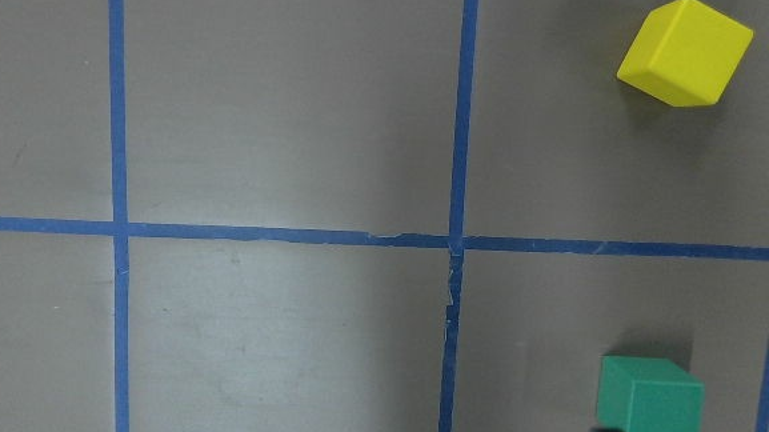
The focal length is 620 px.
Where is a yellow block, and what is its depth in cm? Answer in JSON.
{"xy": [684, 55], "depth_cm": 38.0}
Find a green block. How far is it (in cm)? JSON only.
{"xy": [649, 398], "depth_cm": 41.1}
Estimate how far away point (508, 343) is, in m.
0.457
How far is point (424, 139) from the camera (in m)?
0.436
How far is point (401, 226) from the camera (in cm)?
44.5
